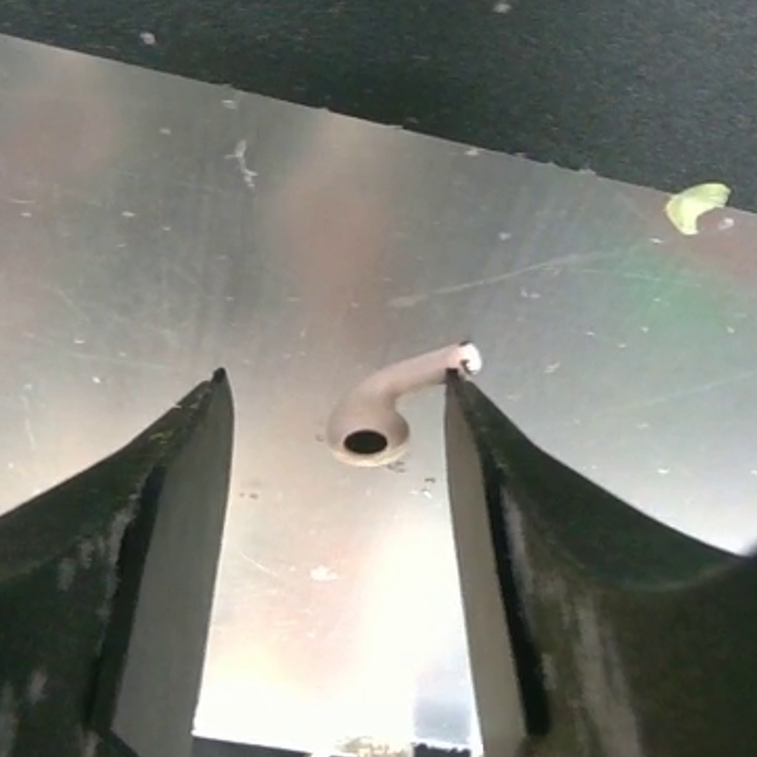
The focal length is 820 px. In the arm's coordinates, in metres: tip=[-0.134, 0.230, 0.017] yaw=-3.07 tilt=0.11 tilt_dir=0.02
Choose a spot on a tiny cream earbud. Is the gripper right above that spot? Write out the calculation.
Tiny cream earbud: pixel (369, 429)
Going straight down, the gripper lands at: (343, 360)
Error right in the picture ≈ 0.005 m
Error up in the picture ≈ -0.019 m
Picture right, in the arm's axes = (cos(yaw), sin(yaw)) = (cos(-3.07), sin(-3.07)) = (-0.997, -0.072)
Picture up, in the arm's axes = (-sin(yaw), cos(yaw)) = (0.072, -0.997)
Move = error right * picture right + error up * picture up = 0.005 * (-0.997, -0.072) + (-0.019) * (0.072, -0.997) = (-0.006, 0.019) m
Target = tip + move = (-0.134, 0.230) + (-0.006, 0.019) = (-0.140, 0.249) m
Length of the move = sqrt((-0.006)^2 + 0.019^2) = 0.01992 m
Lined up (within 0.02 m)? 0.01992 < 0.02, so yes
